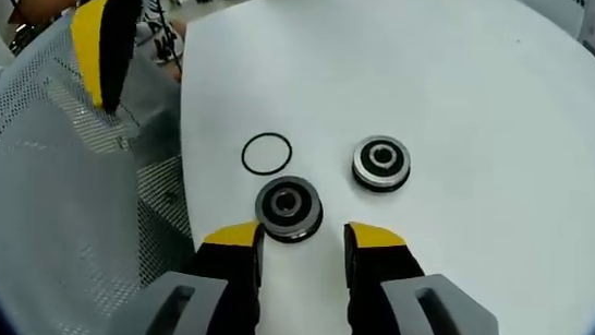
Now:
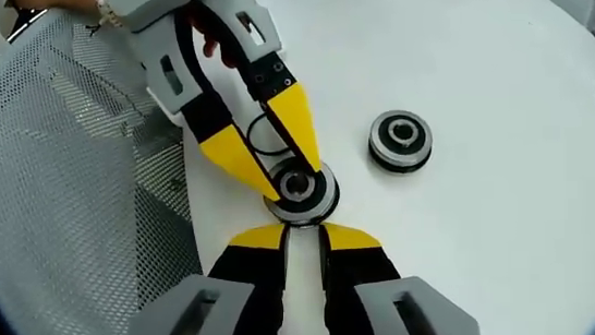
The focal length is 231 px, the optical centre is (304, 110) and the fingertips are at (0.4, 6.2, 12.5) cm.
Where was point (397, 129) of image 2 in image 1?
[377, 153]
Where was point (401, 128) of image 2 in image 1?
[381, 152]
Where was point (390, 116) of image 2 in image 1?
[372, 141]
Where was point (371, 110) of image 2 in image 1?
[355, 134]
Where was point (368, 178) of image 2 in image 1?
[351, 197]
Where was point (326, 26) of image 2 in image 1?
[317, 48]
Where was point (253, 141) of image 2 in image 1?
[247, 161]
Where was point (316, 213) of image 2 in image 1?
[301, 228]
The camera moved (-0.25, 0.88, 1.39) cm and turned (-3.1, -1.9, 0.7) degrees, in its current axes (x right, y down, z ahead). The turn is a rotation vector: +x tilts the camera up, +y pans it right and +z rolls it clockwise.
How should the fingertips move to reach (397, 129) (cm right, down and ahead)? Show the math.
In image 1: (377, 153)
Lens distortion: too large to triangulate
Estimated depth ≈ 13.8 cm
Right of the camera ≈ 5.9 cm
Down from the camera ≈ 1.2 cm
From the fingertips = (right, down, depth) − fingertips = (5.9, 1.2, 13.8) − (0.4, 6.2, 12.5) = (5.5, -5.0, 1.3) cm
Is that point where the fingertips would close? no
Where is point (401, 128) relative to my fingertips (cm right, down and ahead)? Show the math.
In image 1: (381, 152)
Lens distortion: too large to triangulate
Estimated depth ≈ 13.8 cm
Right of the camera ≈ 6.2 cm
Down from the camera ≈ 1.2 cm
From the fingertips = (right, down, depth) − fingertips = (6.2, 1.2, 13.8) − (0.4, 6.2, 12.5) = (5.8, -5.0, 1.3) cm
Is that point where the fingertips would close? no
